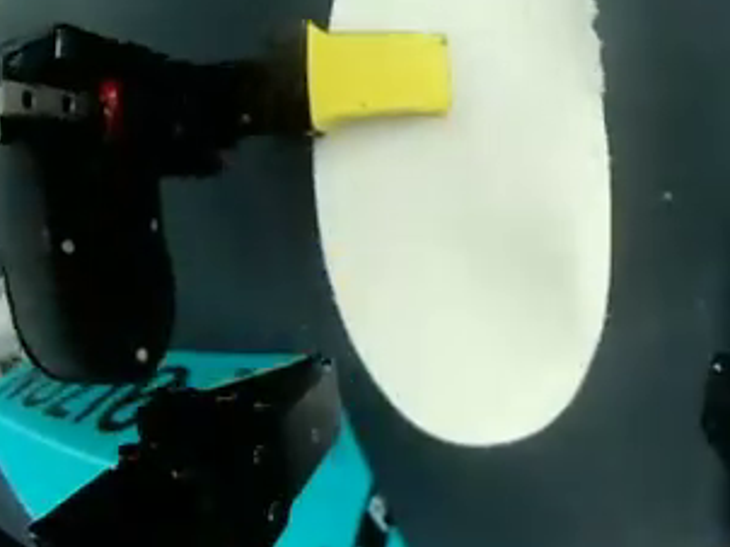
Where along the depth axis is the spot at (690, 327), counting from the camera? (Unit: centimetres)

28.2 centimetres.

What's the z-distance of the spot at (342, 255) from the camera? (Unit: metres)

0.146 metres.

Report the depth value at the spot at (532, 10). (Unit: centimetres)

12.0 centimetres.

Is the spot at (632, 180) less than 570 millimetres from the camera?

Yes.

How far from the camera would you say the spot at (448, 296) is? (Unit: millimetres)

143 millimetres.

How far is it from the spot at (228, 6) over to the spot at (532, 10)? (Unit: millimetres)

266 millimetres.

